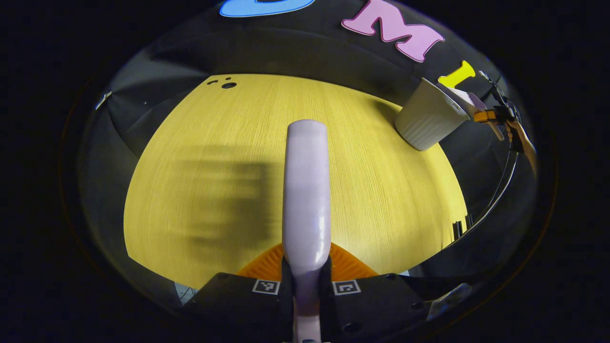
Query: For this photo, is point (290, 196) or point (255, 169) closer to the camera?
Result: point (290, 196)
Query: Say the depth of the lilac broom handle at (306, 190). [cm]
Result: 11.5
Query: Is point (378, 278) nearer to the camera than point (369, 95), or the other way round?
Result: point (378, 278)
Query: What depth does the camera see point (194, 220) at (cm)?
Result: 18.5
